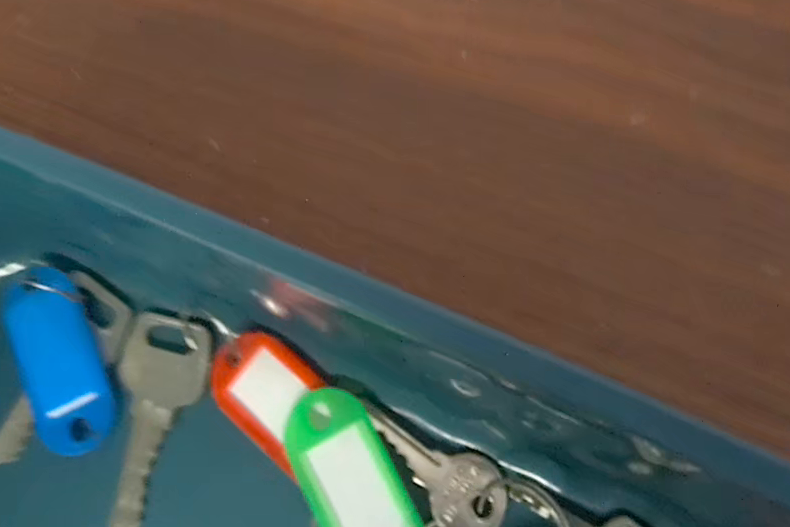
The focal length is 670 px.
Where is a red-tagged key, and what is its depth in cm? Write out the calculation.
Position in the image: (263, 378)
Edge pixels: (241, 428), (305, 362)
Size in pixels = √((305 - 241)² + (428 - 362)²) = 92 px
True size ≈ 2.3 cm
Distance from the camera = focal length × true size / size in pixels = 670 × 2.3 / 92 = 16.7 cm
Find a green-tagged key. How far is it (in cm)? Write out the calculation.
Position in the image: (343, 465)
Edge pixels: (315, 515), (399, 476)
Size in pixels = √((399 - 315)² + (515 - 476)²) = 93 px
True size ≈ 2.2 cm
Distance from the camera = focal length × true size / size in pixels = 670 × 2.2 / 93 = 15.8 cm
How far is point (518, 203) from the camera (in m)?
0.184
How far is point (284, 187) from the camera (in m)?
0.195
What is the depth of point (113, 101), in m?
0.212
